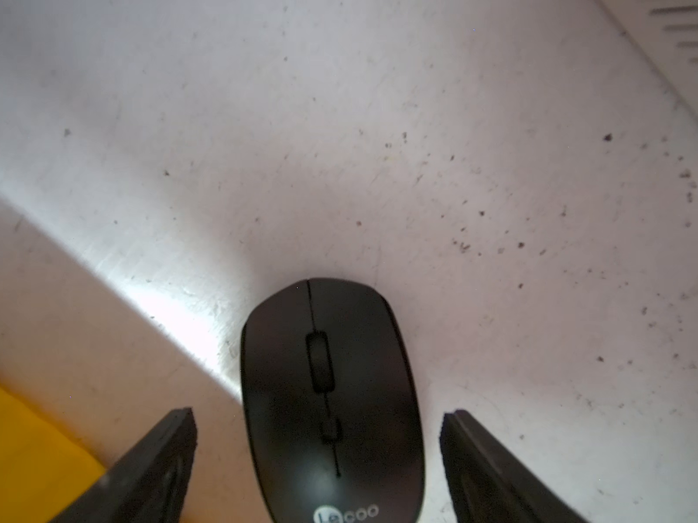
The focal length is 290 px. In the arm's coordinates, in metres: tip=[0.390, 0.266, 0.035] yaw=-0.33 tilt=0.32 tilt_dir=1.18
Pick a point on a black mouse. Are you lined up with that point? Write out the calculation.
Black mouse: at (331, 398)
Spot straight below the gripper: (327, 428)
Error right in the picture: about 0.001 m
Error up in the picture: about 0.011 m
Picture right, in the arm's axes = (cos(yaw), sin(yaw)) = (cos(-0.33), sin(-0.33)) = (0.946, -0.324)
Picture up, in the arm's axes = (-sin(yaw), cos(yaw)) = (0.324, 0.946)
Move = error right * picture right + error up * picture up = 0.001 * (0.946, -0.324) + 0.011 * (0.324, 0.946) = (0.005, 0.010) m
Goal = tip + move = (0.390, 0.266) + (0.005, 0.010) = (0.395, 0.276) m
Length of the move = sqrt(0.005^2 + 0.010^2) = 0.011 m
Lined up (within 0.02 m)? 0.011 < 0.02, so yes
